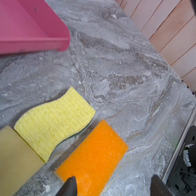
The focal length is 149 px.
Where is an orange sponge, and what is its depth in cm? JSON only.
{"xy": [93, 160], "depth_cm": 23.3}
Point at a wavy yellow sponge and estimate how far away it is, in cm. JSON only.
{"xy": [54, 120], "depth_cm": 22.7}
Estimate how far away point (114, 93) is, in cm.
33.9
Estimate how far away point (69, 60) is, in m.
0.321
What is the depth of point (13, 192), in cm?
17.2
